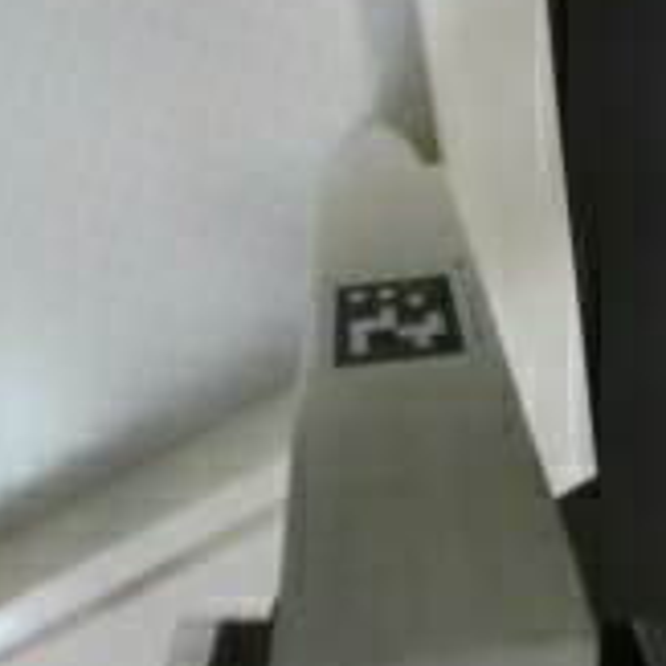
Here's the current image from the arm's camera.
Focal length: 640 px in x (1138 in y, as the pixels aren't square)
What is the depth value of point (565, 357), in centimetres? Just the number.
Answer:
16.6
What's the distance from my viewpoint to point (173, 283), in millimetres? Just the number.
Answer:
190
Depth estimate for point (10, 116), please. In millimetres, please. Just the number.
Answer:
181
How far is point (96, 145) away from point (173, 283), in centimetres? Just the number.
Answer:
2.9
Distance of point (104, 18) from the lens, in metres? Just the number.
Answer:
0.175
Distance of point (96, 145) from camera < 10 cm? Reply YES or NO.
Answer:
NO
